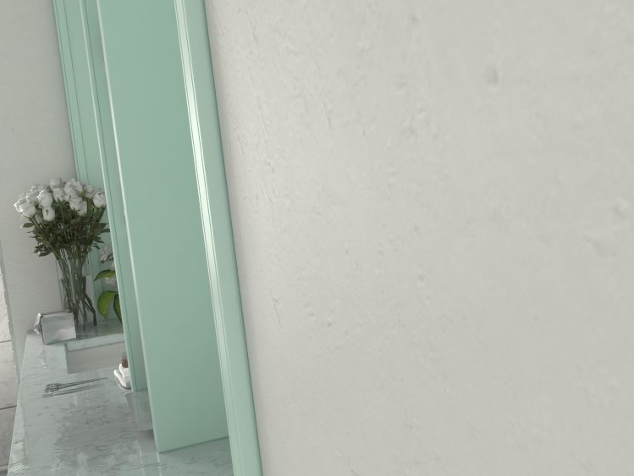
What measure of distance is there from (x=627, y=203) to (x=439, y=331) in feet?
0.49

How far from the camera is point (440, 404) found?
14.9 inches

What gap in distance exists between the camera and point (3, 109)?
3.28 m

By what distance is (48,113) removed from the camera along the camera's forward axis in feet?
11.0

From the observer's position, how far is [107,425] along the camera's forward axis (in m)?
1.80

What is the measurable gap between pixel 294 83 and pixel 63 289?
111 inches

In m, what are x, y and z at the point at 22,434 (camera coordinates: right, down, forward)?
(-0.69, 0.46, 1.81)

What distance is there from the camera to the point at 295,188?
0.55 m

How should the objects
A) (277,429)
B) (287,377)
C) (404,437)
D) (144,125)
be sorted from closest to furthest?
(404,437) < (287,377) < (277,429) < (144,125)

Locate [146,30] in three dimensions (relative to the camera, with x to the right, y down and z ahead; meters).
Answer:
(-0.34, -0.42, 1.52)

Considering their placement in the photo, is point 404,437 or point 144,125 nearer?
point 404,437

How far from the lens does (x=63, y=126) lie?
3.36 m

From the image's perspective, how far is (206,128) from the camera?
0.75m

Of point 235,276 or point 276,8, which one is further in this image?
point 235,276

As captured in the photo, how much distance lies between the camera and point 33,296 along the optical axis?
335cm

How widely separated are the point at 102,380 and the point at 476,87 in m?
2.12

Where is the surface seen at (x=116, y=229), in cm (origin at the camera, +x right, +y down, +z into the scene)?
(-51, -2, 195)

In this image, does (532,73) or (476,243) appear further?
(476,243)

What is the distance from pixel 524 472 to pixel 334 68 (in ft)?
0.83

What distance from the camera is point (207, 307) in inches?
62.3

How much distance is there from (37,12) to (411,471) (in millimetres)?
3345

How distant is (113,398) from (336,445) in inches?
63.7

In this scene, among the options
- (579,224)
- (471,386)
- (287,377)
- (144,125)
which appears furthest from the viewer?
(144,125)
